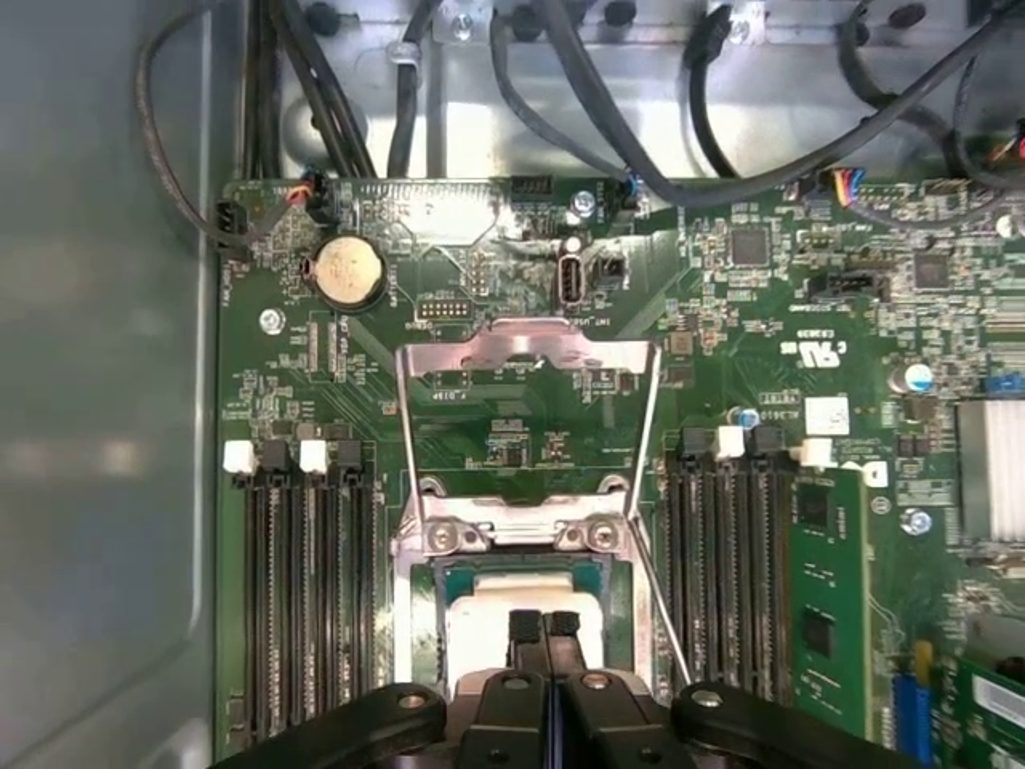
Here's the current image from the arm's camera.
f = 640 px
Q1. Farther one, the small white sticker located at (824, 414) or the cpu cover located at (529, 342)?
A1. The small white sticker.

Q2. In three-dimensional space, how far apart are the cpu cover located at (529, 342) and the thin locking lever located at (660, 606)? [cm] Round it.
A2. 9 centimeters.

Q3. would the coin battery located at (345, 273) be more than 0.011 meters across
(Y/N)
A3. Y.

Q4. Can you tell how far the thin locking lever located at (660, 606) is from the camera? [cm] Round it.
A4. 19 centimeters.

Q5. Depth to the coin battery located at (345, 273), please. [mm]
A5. 186 millimeters.

